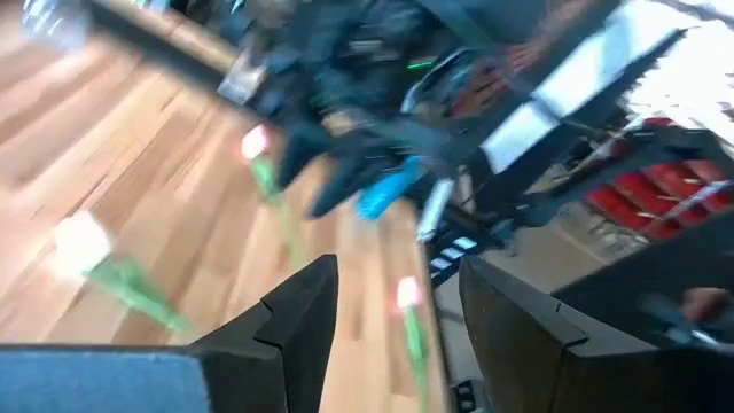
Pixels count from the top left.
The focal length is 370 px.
Find the distance between pixel (149,320) and the camera. Round it.
Answer: 14 inches
Let me know the depth of pixel (334,178). Round it.
Answer: 10 inches
Say how far pixel (116,170) is from pixel (149,320). Round it.
Answer: 8 inches
Depth order question: does pixel (400,116) come after pixel (666,243) going away from the camera? Reply YES or NO.
Answer: NO
Measure how much further back pixel (116,170) is relative to pixel (161,310). Round it.
Answer: 3 inches
At what distance from the camera does pixel (622,213) appear? Round it.
Answer: 185 inches
Find the real distance, not the image one, between pixel (161,310) and pixel (334,178). Round it.
Answer: 10 inches
